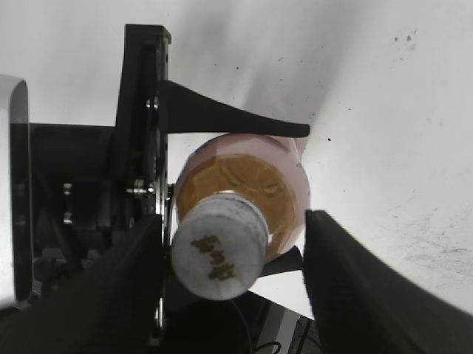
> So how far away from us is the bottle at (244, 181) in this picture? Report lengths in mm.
142
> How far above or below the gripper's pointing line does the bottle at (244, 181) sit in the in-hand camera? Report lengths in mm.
up 8
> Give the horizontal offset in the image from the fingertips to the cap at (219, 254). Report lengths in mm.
left 5
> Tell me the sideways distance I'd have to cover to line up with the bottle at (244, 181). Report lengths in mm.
right 4
